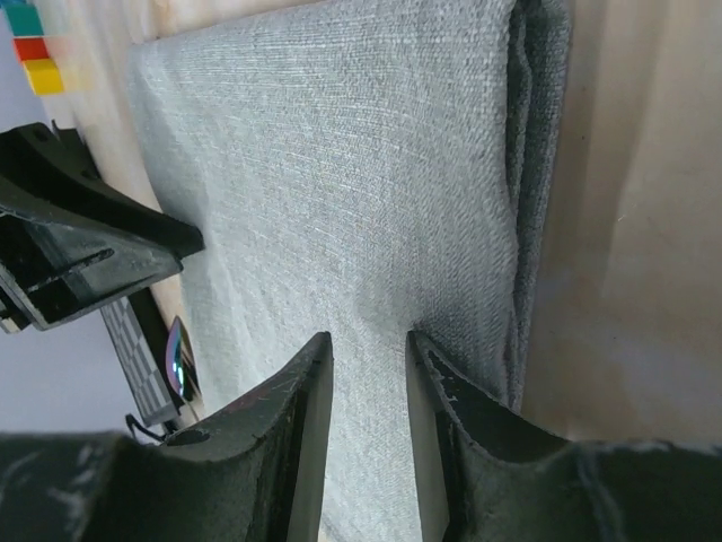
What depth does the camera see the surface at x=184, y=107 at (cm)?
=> 23.7 centimetres
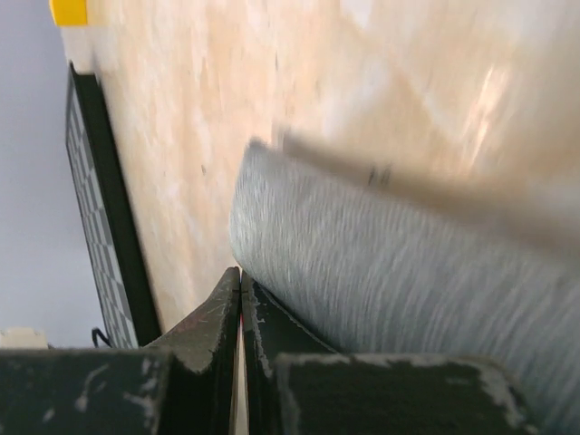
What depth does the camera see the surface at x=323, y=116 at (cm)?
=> 9.5 centimetres
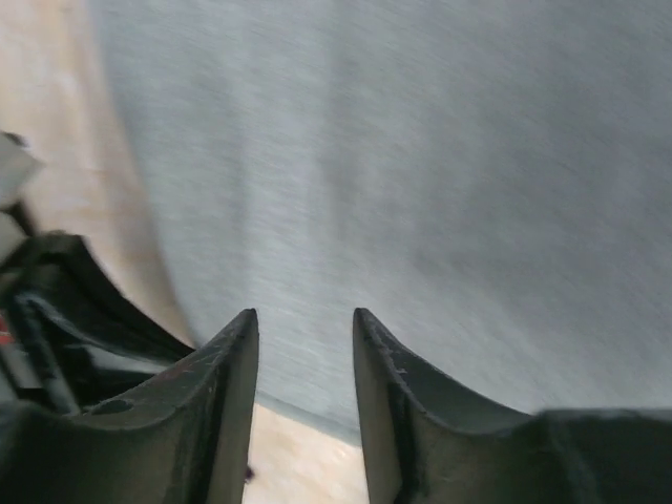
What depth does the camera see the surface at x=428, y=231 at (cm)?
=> 16.5 centimetres
